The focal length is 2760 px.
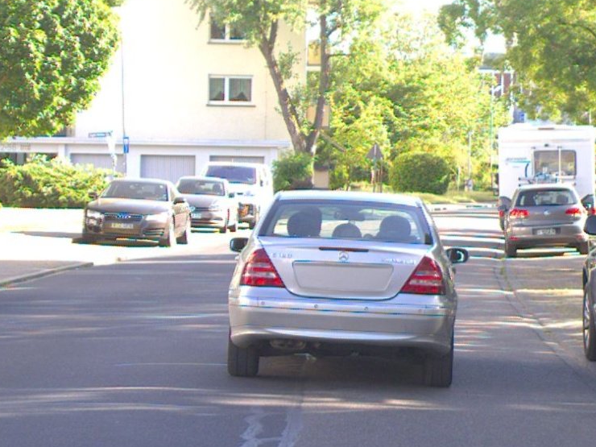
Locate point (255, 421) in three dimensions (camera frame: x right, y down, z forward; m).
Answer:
(-0.26, 1.21, 16.99)

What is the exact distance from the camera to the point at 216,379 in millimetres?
20019

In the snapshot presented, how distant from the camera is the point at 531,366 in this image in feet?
75.4

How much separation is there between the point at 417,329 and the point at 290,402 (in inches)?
51.3

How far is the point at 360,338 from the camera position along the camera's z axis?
19243mm

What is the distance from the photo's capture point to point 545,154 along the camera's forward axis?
63638 millimetres

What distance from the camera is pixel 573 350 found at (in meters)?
25.2

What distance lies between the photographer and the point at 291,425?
55.5 ft

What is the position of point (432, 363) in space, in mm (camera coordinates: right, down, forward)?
(971, 1002, 19864)

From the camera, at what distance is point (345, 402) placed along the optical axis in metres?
18.6

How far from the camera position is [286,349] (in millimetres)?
20089

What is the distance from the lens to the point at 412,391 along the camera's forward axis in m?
19.9

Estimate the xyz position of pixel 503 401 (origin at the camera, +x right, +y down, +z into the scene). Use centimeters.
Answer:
(145, 125, 1942)
